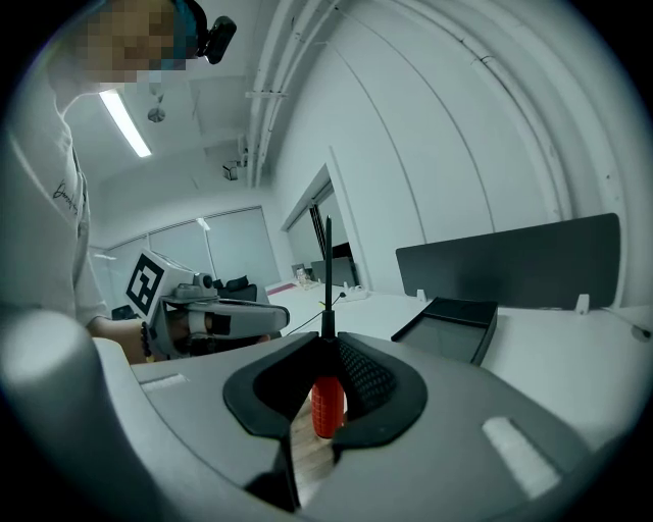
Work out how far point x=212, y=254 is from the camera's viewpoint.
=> Close to 2540 mm.
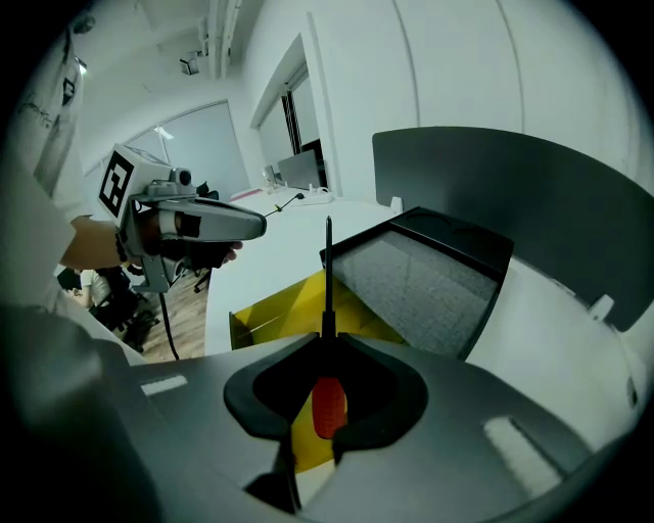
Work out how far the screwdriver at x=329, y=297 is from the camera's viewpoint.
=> Close to 119 mm.
